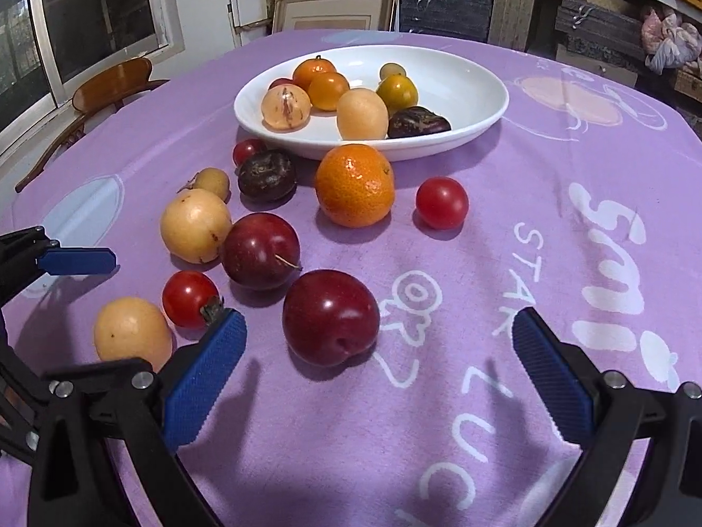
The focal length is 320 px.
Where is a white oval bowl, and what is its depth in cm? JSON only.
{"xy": [490, 122], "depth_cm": 22.0}
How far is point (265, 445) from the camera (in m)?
0.107
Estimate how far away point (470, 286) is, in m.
0.166
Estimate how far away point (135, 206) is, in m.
0.220
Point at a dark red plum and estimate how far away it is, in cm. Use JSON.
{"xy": [332, 317], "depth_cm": 11.8}
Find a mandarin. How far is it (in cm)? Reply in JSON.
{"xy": [355, 185], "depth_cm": 16.9}
